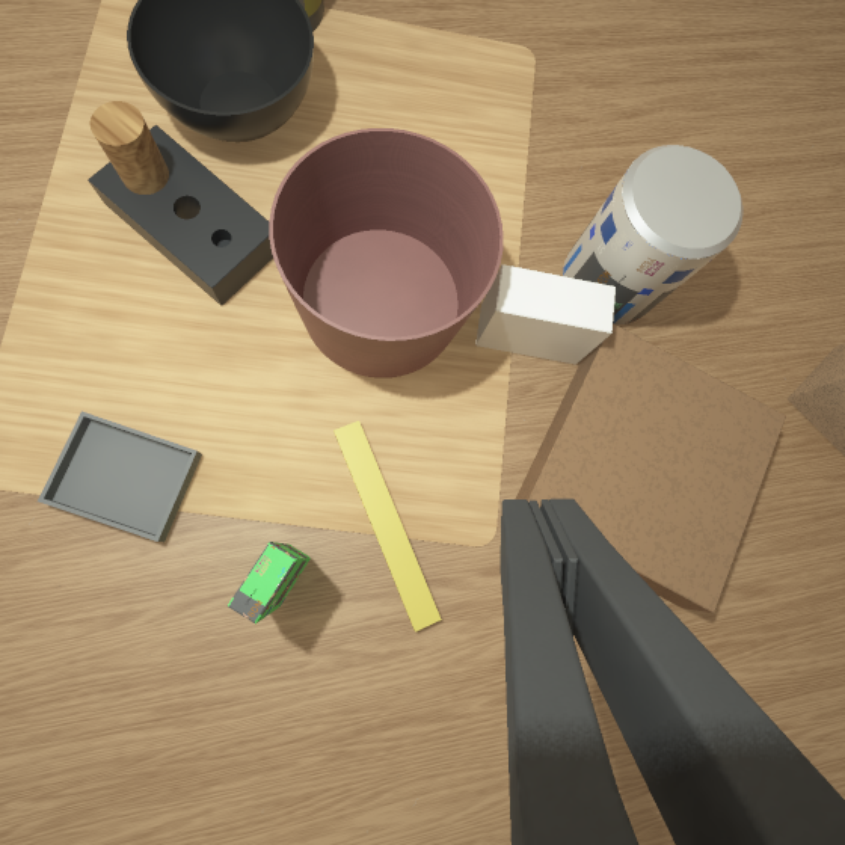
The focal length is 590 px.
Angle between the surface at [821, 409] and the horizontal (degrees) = 90°
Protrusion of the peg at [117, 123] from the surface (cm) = 5 cm
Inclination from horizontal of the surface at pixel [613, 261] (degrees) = 90°
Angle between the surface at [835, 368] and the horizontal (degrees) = 90°
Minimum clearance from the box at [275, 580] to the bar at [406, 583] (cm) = 4 cm
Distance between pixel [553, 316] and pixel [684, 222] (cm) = 9 cm
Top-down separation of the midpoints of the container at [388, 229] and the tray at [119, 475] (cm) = 21 cm
